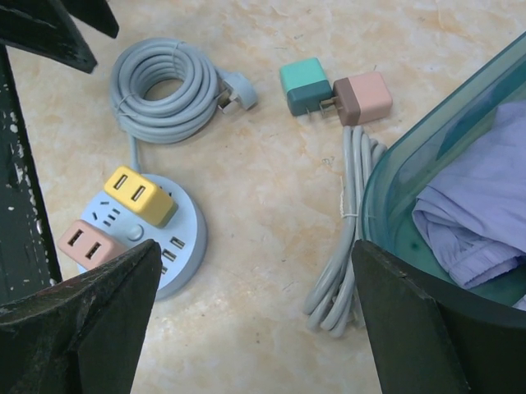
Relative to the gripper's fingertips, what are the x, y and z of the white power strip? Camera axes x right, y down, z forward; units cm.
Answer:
(-6.8, 1.1, 14.2)
